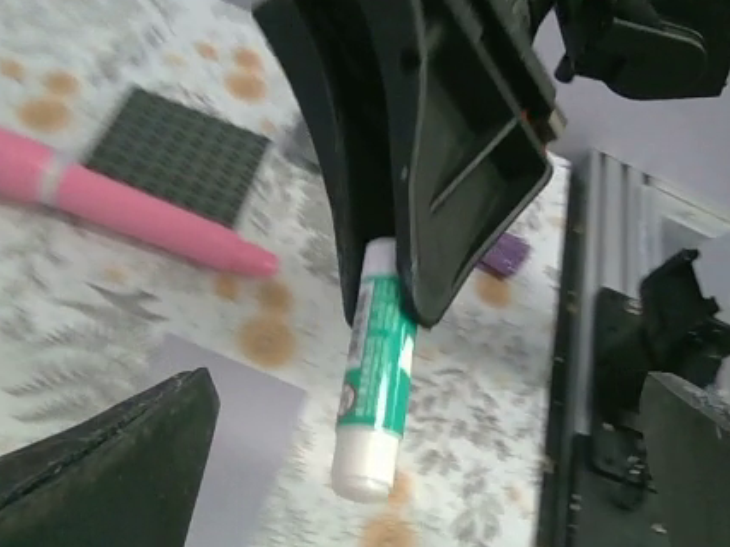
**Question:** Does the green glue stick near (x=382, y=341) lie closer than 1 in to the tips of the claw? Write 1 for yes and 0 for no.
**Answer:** 0

